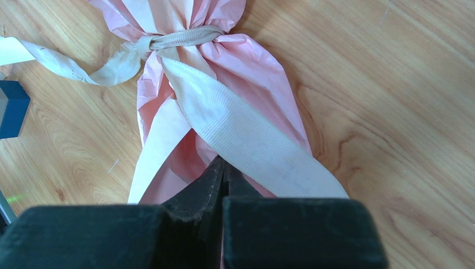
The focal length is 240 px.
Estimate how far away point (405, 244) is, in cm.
12.7
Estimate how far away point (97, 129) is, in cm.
22.6
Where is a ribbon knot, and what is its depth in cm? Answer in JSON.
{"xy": [198, 36], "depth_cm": 13.1}
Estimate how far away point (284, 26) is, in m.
0.138
